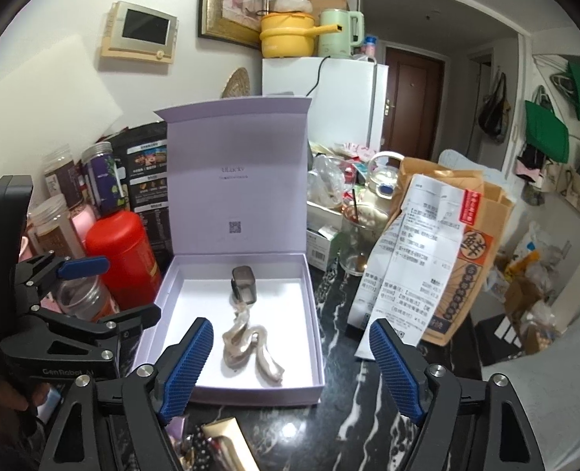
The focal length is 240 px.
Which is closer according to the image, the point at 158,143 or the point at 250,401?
the point at 250,401

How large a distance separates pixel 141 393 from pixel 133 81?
63.5 centimetres

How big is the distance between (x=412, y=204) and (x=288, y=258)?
209 mm

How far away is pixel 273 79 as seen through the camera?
832mm

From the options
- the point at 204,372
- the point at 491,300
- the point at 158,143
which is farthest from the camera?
the point at 491,300

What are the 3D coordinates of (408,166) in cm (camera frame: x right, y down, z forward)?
(14.7, -8.8, 26.7)

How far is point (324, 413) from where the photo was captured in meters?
0.226

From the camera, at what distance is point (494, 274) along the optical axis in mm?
1336

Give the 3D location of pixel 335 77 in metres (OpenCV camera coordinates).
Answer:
(0.171, -0.618, 0.781)

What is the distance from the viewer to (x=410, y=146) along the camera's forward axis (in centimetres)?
325.8

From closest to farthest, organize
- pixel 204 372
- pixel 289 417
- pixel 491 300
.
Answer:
pixel 289 417 → pixel 204 372 → pixel 491 300

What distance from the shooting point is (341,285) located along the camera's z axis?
1.332 feet

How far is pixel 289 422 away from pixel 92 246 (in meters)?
0.340

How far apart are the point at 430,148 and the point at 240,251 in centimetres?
381.7

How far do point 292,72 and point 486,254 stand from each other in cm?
92.0

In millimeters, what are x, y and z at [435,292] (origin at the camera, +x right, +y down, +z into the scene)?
(171, 64, 241)

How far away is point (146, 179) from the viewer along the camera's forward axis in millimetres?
345

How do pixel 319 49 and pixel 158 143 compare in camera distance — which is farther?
pixel 319 49

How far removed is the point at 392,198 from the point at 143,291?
1.266 feet

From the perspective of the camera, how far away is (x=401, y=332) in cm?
26.6

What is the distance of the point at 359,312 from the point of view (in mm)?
302

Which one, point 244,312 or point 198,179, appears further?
point 198,179

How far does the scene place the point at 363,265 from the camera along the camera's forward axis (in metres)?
0.421
